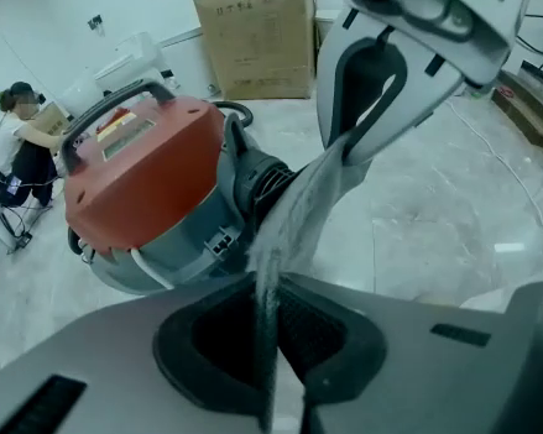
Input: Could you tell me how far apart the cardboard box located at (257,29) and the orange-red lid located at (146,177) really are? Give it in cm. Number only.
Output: 100.8
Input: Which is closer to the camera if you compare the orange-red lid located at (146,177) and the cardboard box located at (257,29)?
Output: orange-red lid
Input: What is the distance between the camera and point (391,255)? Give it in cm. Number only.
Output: 48.4
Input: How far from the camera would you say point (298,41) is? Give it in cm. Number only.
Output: 66.0
